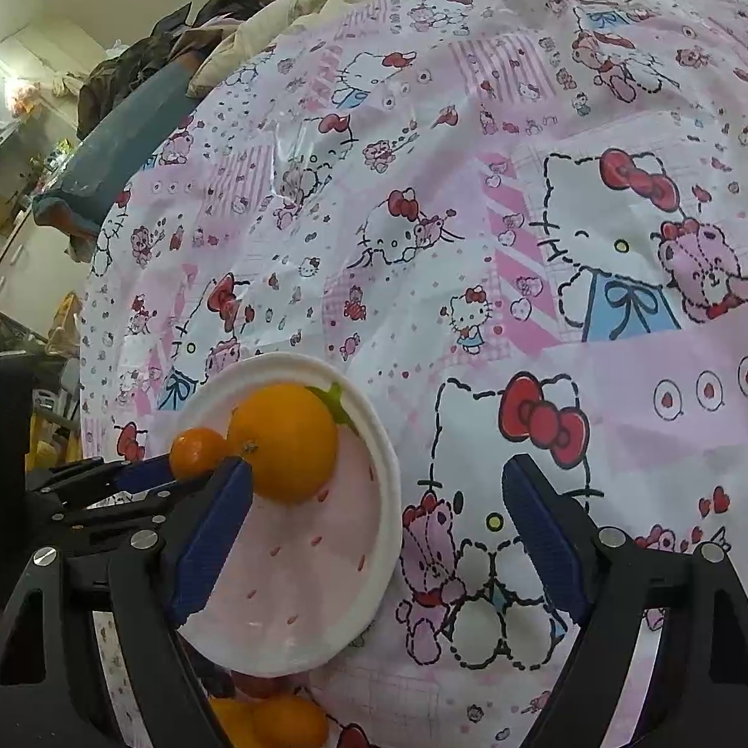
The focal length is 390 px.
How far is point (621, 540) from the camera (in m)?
0.07
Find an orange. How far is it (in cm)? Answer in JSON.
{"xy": [283, 429], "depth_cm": 18.5}
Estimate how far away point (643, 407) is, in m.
0.14
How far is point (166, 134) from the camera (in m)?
0.50
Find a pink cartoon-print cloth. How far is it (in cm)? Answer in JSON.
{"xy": [581, 224], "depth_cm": 18.7}
